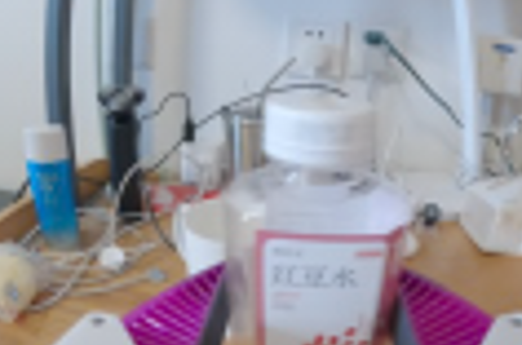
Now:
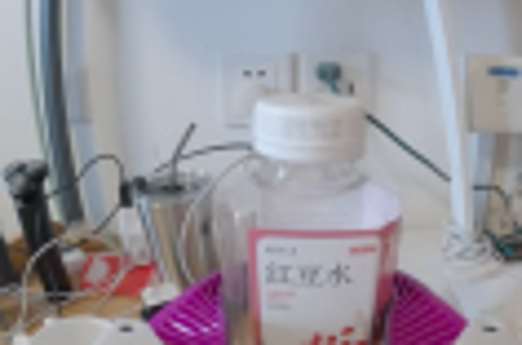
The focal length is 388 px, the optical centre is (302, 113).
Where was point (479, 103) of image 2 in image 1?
[486, 70]
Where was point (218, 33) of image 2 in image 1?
out of view
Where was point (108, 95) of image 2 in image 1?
[176, 44]
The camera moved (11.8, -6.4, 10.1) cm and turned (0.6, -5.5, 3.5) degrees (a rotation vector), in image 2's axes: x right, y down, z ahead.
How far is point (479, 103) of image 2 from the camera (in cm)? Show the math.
Match in image 1: (486, 70)
Lens distortion: too large to triangulate
Depth: about 38.0 cm
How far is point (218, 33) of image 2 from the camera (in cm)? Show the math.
Match in image 1: out of view, so can't triangulate
Depth: about 44.0 cm
